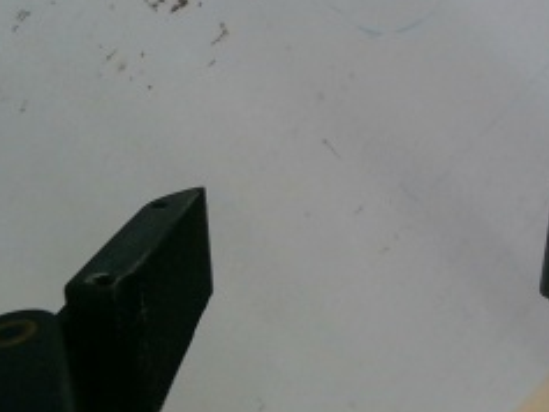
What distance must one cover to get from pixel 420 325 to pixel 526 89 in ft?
0.49

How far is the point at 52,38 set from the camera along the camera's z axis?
330mm

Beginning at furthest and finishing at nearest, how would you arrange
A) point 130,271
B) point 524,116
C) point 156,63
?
point 156,63
point 524,116
point 130,271

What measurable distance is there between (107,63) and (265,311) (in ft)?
0.59

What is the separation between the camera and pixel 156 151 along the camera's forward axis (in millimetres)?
315

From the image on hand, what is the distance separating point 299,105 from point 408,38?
7.6cm

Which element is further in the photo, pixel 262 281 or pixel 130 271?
pixel 262 281

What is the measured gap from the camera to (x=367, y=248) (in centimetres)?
29.1

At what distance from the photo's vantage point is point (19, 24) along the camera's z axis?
0.34m

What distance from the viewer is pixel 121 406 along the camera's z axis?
0.08 metres

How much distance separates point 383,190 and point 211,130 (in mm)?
109

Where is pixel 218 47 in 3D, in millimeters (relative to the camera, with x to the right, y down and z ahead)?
(-33, -97, 310)

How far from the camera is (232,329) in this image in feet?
1.00

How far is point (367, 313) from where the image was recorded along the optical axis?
0.29 m

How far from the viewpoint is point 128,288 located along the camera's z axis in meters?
0.07

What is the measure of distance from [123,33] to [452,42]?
20.1 centimetres

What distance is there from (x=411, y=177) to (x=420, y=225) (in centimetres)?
2.9

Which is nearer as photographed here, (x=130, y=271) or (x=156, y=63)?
(x=130, y=271)

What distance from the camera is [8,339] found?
69 millimetres

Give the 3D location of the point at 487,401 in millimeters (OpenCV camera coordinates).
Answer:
(121, 111, 276)

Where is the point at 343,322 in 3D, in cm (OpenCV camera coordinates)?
(4.1, 6.8, 29.2)

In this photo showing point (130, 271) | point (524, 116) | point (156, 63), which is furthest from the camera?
point (156, 63)

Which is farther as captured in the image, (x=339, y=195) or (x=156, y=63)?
(x=156, y=63)
